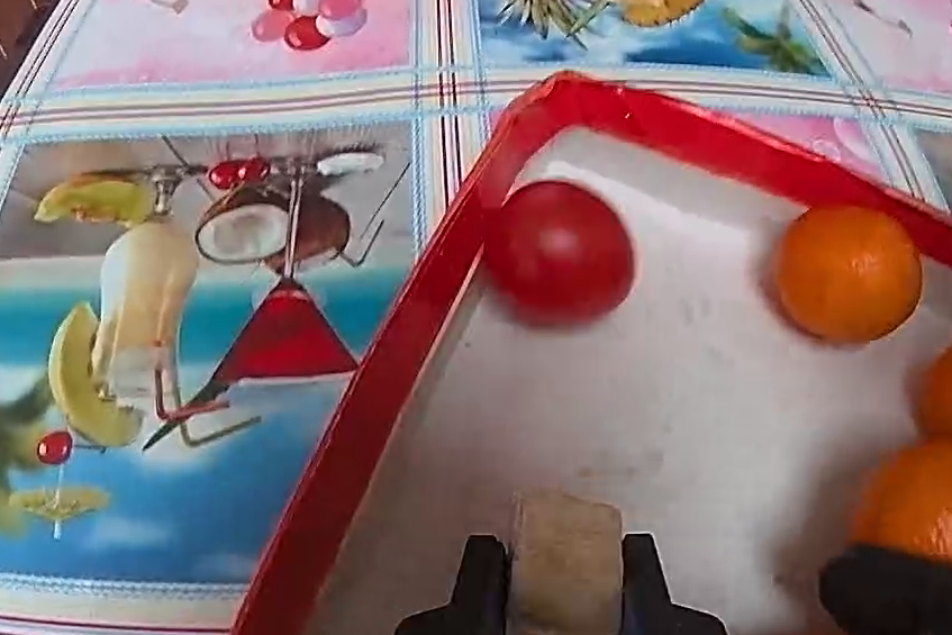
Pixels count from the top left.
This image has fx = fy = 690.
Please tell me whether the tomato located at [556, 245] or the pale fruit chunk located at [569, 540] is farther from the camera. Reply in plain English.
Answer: Comparing the tomato located at [556, 245] with the pale fruit chunk located at [569, 540], the object at greater depth is the tomato.
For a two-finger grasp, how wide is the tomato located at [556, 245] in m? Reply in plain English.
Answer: In reality, the tomato located at [556, 245] is 0.031 metres wide.
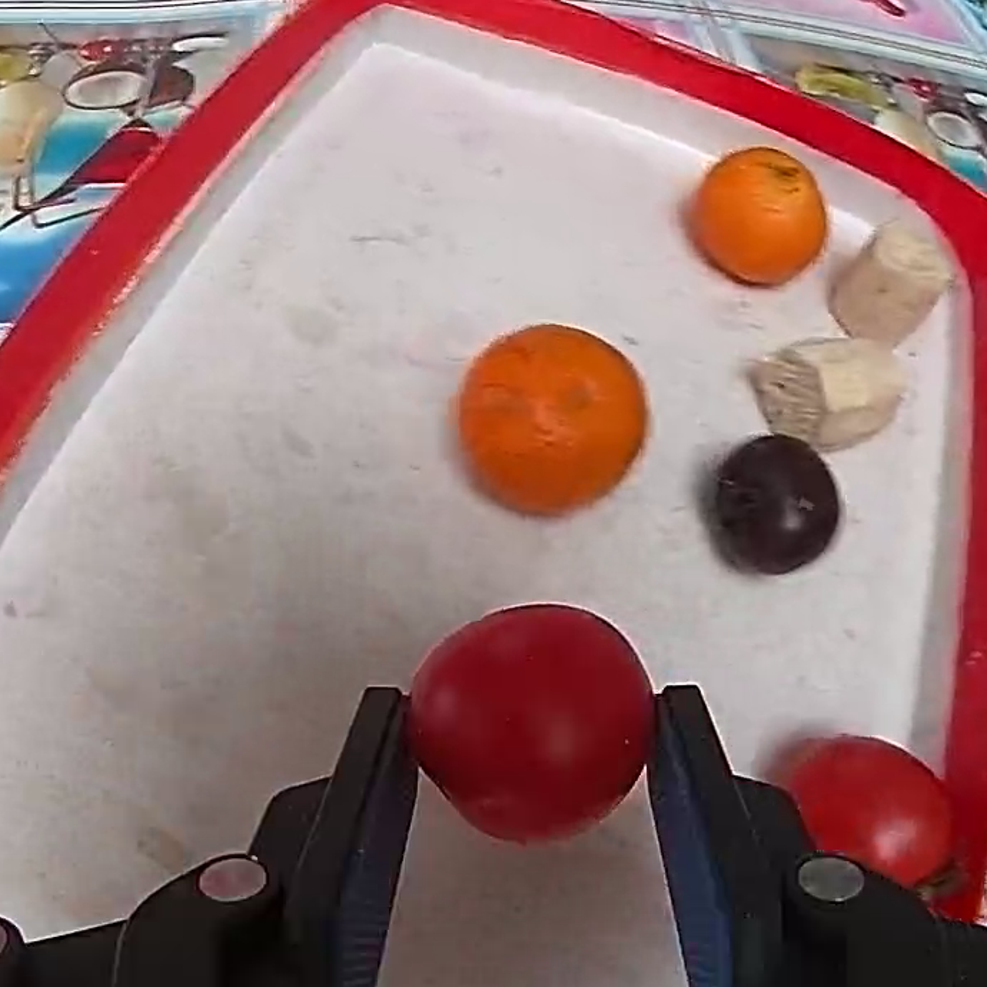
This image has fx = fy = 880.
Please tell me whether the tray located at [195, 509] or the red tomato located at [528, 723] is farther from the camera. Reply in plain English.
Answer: Comparing the tray located at [195, 509] with the red tomato located at [528, 723], the object at greater depth is the tray.
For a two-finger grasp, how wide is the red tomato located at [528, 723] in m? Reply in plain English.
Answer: In reality, the red tomato located at [528, 723] is 0.030 metres wide.
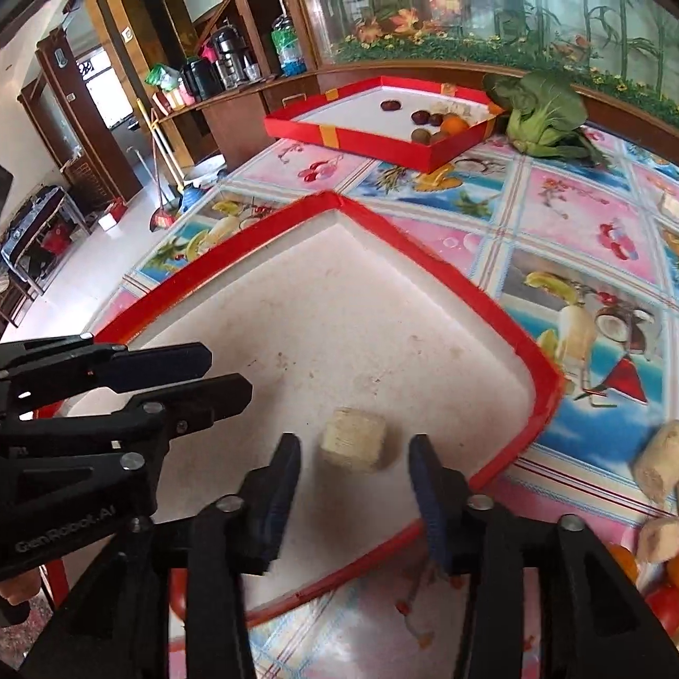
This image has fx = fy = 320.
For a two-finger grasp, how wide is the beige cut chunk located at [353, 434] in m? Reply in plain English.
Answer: In reality, the beige cut chunk located at [353, 434] is 0.024 metres wide.
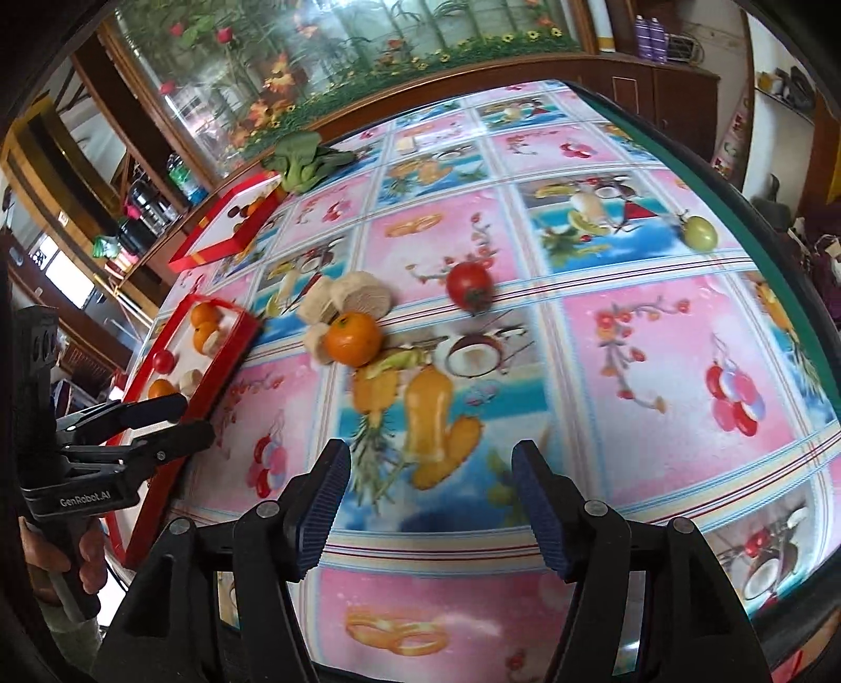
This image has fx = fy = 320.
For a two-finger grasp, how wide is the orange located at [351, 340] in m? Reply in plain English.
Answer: In reality, the orange located at [351, 340] is 0.034 metres wide.
